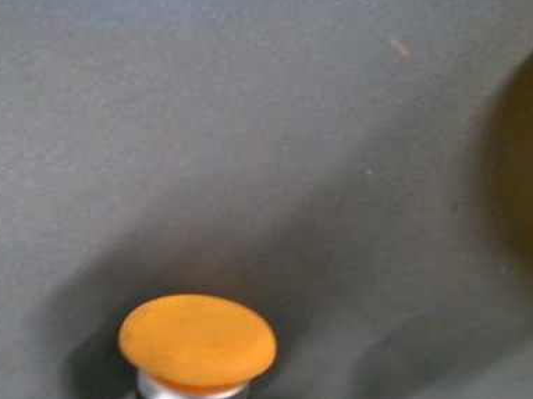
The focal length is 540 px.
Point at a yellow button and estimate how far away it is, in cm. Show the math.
Pixel: (199, 344)
Opposite edges: (120, 344), (274, 344)
Apparent size = 274 - 120 = 154 px
Real size ≈ 3.8 cm
Distance from the camera = focal length * real size / apparent size = 540 * 3.8 / 154 = 13.3 cm
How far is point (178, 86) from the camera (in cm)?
13.6
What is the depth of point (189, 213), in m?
0.145
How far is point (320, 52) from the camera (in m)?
0.133
